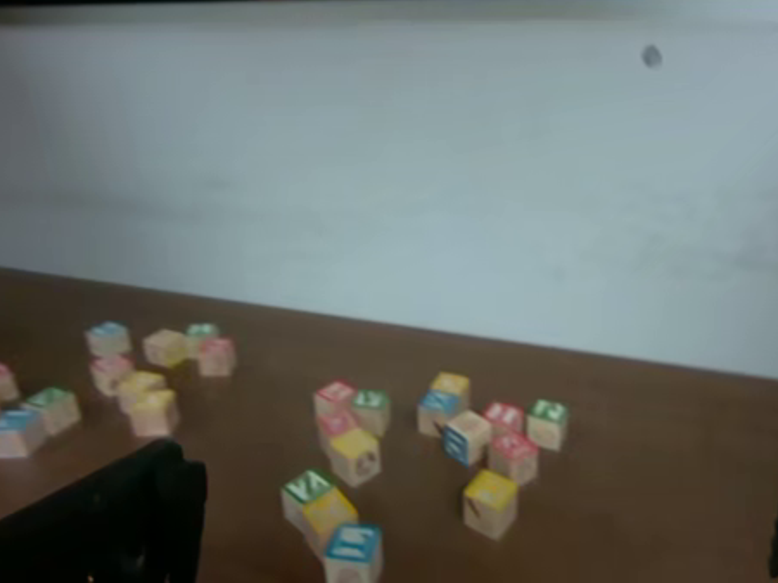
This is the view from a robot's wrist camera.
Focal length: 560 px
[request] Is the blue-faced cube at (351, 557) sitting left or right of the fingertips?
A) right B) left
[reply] B
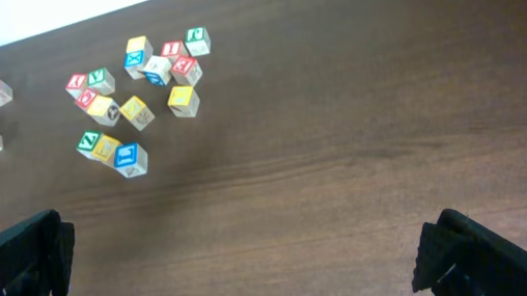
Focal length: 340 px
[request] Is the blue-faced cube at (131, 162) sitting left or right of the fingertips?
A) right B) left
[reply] B
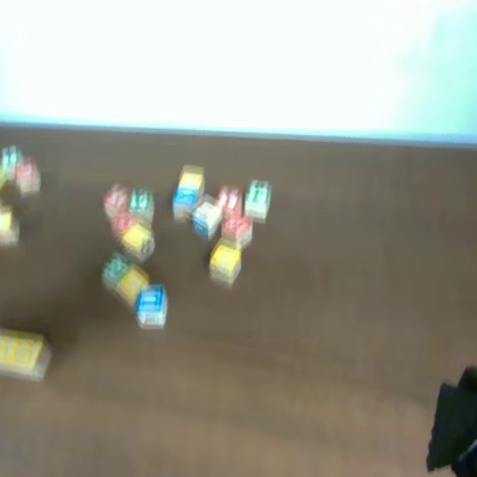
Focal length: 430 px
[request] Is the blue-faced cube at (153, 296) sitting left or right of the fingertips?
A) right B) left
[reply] B
